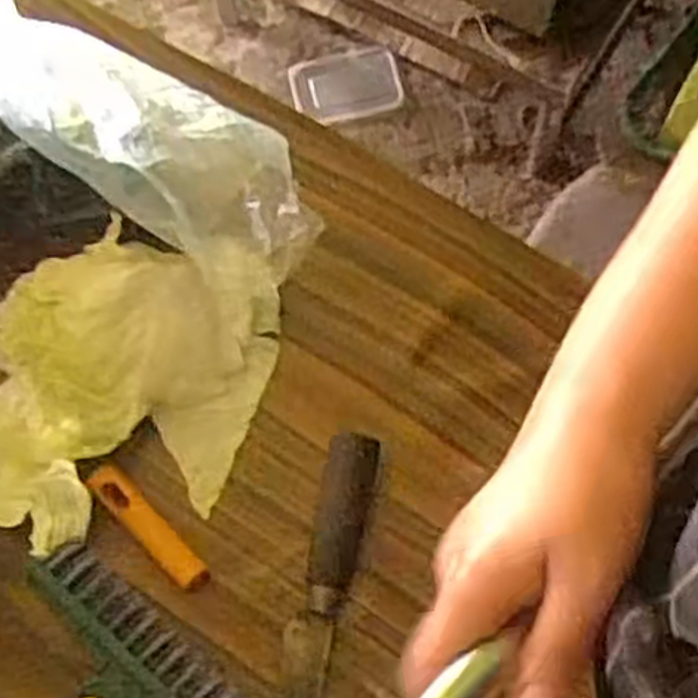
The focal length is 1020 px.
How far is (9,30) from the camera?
0.67m

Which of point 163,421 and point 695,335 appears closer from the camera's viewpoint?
point 695,335

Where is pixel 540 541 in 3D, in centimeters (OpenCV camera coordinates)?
(6.1, 6.2, 32.4)

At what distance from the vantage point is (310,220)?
64.2 cm

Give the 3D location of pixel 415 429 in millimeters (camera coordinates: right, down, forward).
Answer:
(44, 53, 662)

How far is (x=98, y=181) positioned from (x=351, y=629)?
0.995 feet

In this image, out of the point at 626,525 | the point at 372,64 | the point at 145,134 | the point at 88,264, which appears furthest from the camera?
the point at 372,64

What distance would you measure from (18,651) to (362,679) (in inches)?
8.09

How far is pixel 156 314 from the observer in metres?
0.64

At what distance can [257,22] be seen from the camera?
175.7cm

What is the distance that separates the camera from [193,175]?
22.76 inches

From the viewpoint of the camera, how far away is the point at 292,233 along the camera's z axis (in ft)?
2.10

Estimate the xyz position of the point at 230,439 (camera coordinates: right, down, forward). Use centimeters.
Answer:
(-7.5, 5.8, 65.3)

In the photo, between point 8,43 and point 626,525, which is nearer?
point 626,525

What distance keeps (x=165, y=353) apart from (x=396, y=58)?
1195 mm

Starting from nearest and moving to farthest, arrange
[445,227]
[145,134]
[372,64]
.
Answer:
[145,134], [445,227], [372,64]

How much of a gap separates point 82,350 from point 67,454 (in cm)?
6.4

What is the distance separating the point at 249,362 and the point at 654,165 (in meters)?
1.01

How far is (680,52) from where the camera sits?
64.41 inches

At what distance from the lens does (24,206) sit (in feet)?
2.17

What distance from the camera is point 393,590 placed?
0.62 metres

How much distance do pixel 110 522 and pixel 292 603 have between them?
0.12 metres

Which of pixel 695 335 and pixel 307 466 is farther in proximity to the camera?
pixel 307 466
